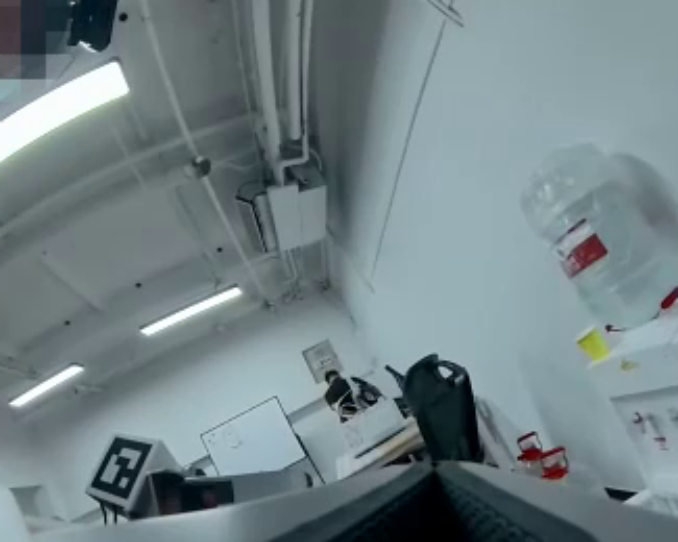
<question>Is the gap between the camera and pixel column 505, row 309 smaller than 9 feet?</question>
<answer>yep</answer>
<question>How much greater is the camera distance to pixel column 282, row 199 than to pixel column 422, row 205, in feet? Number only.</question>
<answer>3.5</answer>
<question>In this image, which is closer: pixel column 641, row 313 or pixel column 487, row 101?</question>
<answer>pixel column 641, row 313</answer>
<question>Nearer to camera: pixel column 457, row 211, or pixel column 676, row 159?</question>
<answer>pixel column 676, row 159</answer>
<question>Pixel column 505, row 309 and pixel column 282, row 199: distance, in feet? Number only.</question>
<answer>6.9</answer>
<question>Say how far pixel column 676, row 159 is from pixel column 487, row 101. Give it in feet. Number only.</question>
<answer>2.3</answer>
